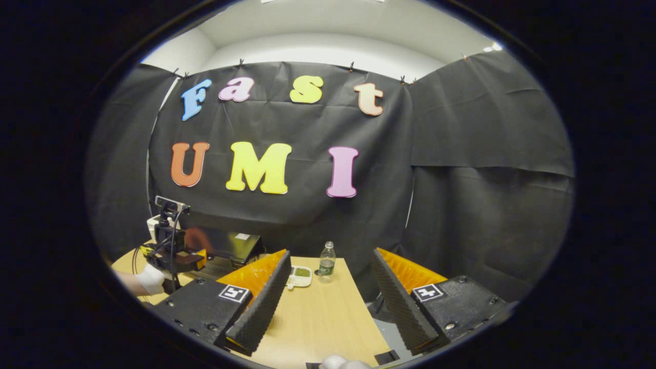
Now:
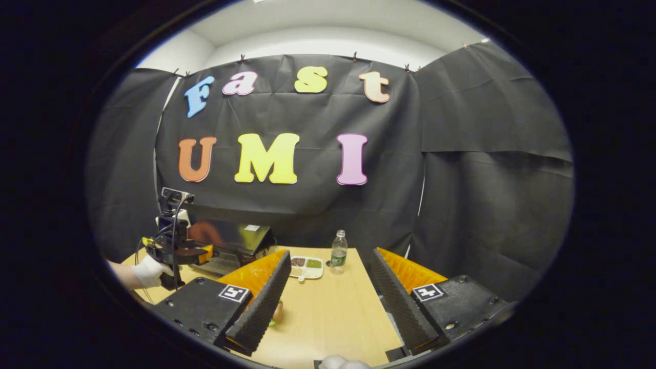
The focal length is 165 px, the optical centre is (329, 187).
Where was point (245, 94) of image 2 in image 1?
[241, 100]
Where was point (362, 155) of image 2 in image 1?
[352, 168]
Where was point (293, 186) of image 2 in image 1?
[283, 197]
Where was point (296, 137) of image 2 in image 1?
[288, 148]
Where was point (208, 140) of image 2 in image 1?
[202, 145]
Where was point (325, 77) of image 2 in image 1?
[320, 87]
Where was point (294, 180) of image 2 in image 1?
[284, 191]
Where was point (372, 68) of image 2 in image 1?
[367, 80]
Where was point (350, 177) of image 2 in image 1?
[339, 190]
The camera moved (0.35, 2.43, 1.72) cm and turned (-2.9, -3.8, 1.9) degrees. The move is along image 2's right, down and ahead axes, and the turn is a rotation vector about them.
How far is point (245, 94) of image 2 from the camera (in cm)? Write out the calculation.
In image 1: (241, 100)
Lens distortion: too large to triangulate
Estimated depth ≈ 74.7 cm
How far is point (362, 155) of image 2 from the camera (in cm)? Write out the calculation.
In image 1: (352, 168)
Lens distortion: small
With the camera's turn undone = (352, 168) rotated by (2.9, 3.8, -1.9) degrees = (363, 158)
Disparity in y = 158 - 155 = 3 px, too small to triangulate
Estimated depth ≈ 85.0 cm
